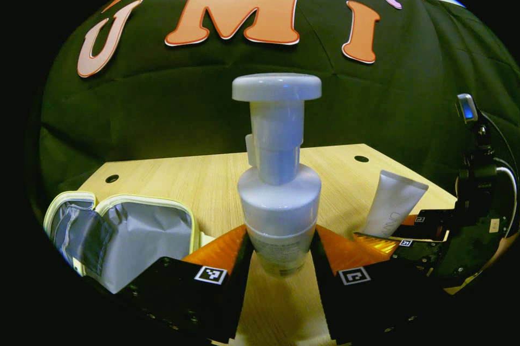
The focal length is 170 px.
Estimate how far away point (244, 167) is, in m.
0.51
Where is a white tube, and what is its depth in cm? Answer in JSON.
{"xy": [400, 192], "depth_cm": 15.6}
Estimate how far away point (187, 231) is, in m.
0.25
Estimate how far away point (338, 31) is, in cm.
41.1
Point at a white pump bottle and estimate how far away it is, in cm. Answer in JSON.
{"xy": [279, 184], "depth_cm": 8.9}
